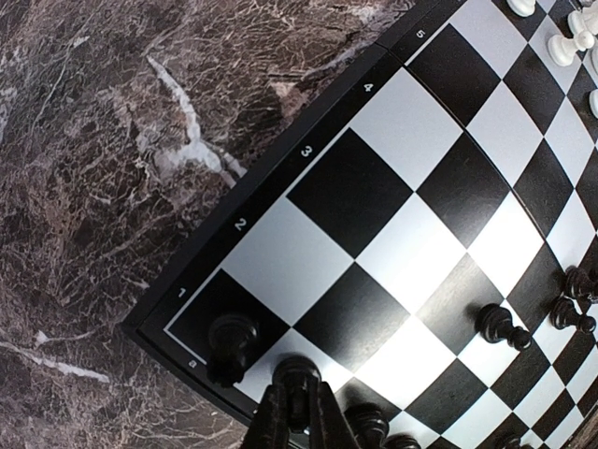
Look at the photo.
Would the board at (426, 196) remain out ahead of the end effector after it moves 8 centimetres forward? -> nope
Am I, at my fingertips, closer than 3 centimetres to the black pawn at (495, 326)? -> nope
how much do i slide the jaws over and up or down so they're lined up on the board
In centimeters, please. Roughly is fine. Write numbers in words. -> four centimetres right and five centimetres up
